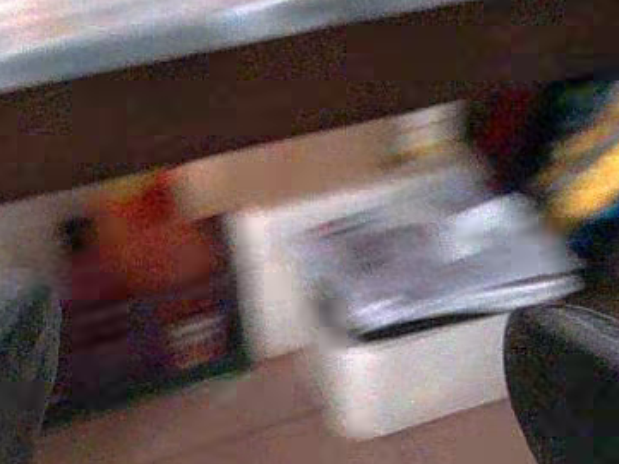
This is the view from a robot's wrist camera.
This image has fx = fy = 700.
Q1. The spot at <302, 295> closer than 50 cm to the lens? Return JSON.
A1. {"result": false}

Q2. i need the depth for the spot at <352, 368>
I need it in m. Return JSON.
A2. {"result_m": 0.893}

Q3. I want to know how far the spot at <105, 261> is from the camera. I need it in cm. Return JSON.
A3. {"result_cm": 96.6}

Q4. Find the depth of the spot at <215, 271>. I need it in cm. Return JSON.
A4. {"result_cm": 102.6}

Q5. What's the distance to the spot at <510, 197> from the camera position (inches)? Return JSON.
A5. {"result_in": 37.9}

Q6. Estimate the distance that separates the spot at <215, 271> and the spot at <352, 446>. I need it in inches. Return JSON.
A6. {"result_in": 12.6}

